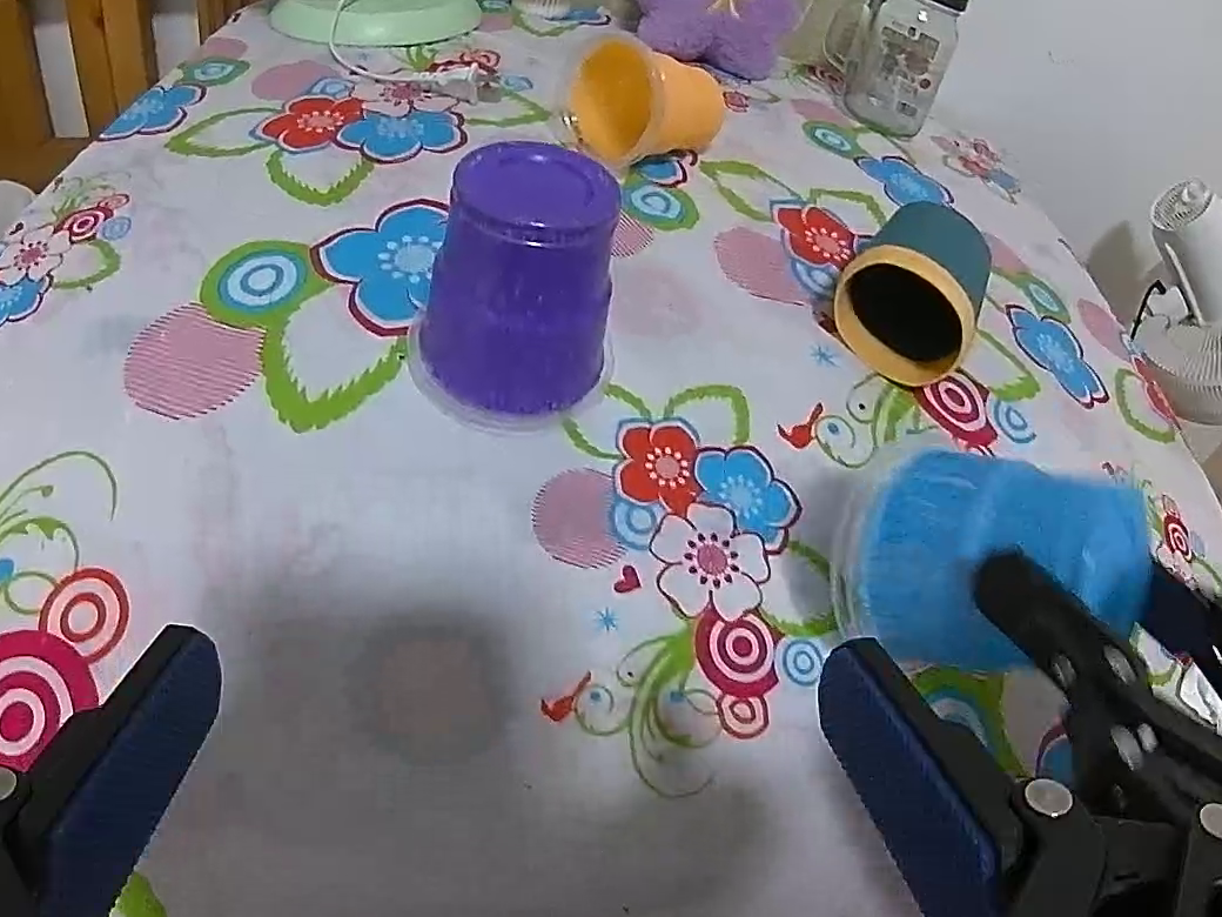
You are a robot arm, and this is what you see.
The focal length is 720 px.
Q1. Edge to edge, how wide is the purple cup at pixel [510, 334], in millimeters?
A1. 58

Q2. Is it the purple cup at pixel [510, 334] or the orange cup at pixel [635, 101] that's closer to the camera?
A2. purple cup

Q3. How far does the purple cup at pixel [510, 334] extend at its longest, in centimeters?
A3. 9.4

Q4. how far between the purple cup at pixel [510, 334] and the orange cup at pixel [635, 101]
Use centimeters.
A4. 21.9

